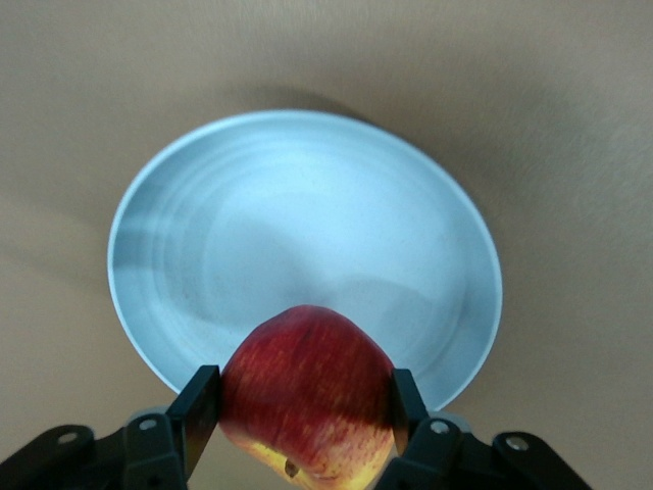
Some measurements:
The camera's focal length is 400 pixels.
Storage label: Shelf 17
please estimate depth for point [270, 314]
23.3 centimetres.
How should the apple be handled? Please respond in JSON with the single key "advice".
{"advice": "Grip it firmly enough to prevent slipping, but gently enough to avoid bruising it."}
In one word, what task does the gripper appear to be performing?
Placing
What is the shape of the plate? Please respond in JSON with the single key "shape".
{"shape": "round"}
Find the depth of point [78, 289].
24.4 centimetres.
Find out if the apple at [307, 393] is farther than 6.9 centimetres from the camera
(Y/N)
Y.
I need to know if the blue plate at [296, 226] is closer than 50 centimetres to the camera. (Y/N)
Y.
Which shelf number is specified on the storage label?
The storage label specifies shelf 17.
